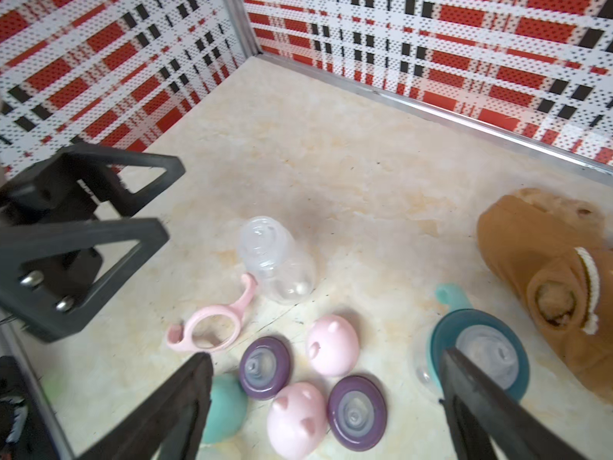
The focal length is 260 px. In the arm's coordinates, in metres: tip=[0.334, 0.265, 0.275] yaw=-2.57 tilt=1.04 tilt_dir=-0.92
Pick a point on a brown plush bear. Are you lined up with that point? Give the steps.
Brown plush bear: at (607, 320)
Where the gripper would land, going straight down: (352, 393)
Offset right in the picture ≈ 0.234 m
Offset up in the picture ≈ 0.051 m
Picture right, in the arm's axes = (cos(yaw), sin(yaw)) = (cos(-2.57), sin(-2.57)) = (-0.841, -0.541)
Picture up, in the arm's axes = (-sin(yaw), cos(yaw)) = (0.541, -0.841)
Move = offset right · picture right + offset up · picture up = 0.234 · (-0.841, -0.541) + 0.051 · (0.541, -0.841) = (-0.169, -0.169) m
Goal = tip + move = (0.334, 0.265) + (-0.169, -0.169) = (0.165, 0.096) m
Length of the move = √((-0.169)² + (-0.169)²) = 0.239 m
Lined up (within 0.02 m)? 0.239 ≥ 0.02, so no
